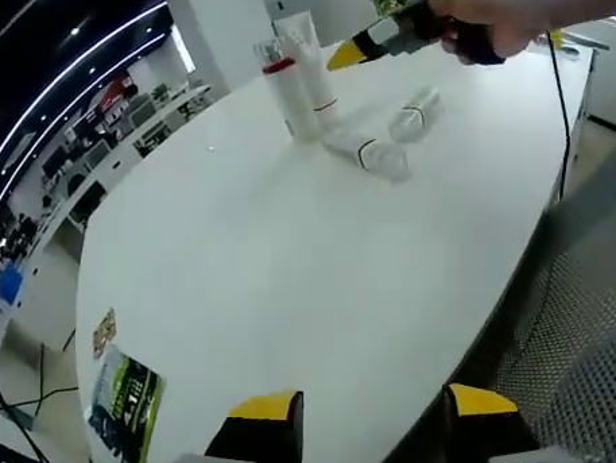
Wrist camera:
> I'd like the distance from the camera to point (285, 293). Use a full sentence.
Measured from the camera, point (285, 293) is 22.8 cm away.
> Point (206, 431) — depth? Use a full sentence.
The z-distance from the camera to point (206, 431) is 16.9 cm.
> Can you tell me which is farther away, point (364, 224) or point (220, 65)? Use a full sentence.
In this photo, of point (364, 224) and point (220, 65), the more distant one is point (220, 65).
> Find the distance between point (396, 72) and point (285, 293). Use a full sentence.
Between point (396, 72) and point (285, 293), the distance is 54.0 cm.
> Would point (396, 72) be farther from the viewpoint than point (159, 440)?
Yes.
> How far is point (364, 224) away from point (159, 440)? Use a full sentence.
distance from point (364, 224) to point (159, 440) is roughly 27.2 cm
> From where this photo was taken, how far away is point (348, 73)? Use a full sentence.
Measured from the camera, point (348, 73) is 63.0 cm away.
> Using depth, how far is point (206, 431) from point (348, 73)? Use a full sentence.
The vector from point (206, 431) to point (348, 73) has a length of 72.9 cm.
